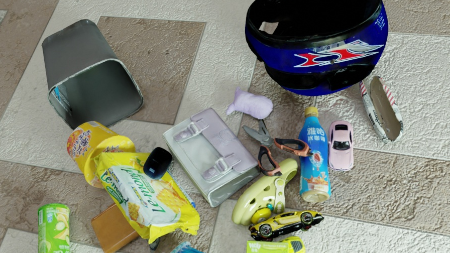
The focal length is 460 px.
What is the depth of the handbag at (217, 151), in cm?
104.7
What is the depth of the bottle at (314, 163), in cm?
101.4
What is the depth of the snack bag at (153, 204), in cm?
100.5
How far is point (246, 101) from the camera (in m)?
1.093
